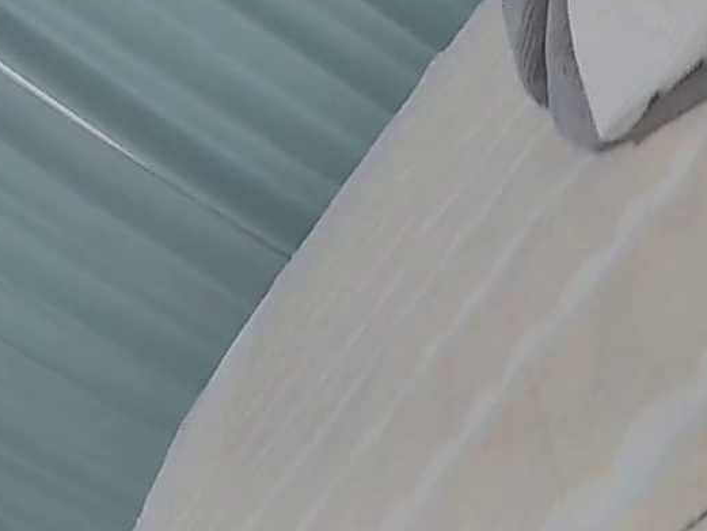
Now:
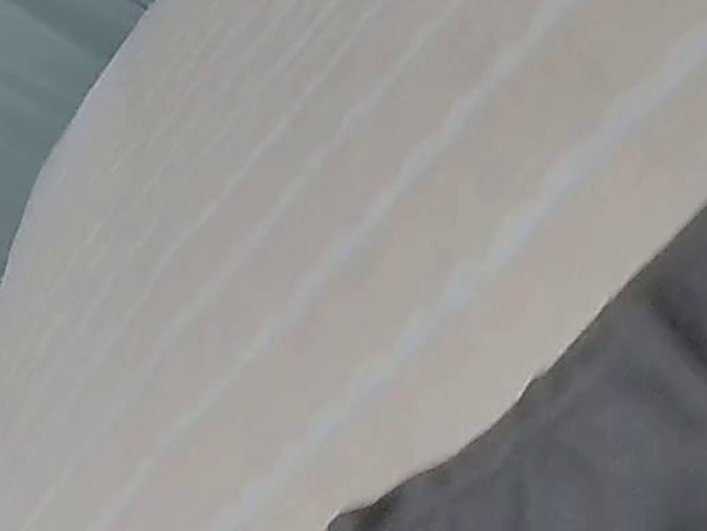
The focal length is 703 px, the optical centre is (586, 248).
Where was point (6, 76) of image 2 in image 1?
[167, 320]
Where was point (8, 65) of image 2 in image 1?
[169, 310]
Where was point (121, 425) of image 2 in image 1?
out of view
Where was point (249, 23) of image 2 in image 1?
[331, 304]
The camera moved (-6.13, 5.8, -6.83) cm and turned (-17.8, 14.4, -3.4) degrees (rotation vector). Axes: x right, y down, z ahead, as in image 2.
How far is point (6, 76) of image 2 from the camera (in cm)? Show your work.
In image 1: (167, 320)
Lens distortion: too large to triangulate
Estimated depth ≈ 141.6 cm
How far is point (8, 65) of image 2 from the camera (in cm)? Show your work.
In image 1: (169, 310)
Lens distortion: too large to triangulate
Estimated depth ≈ 139.9 cm
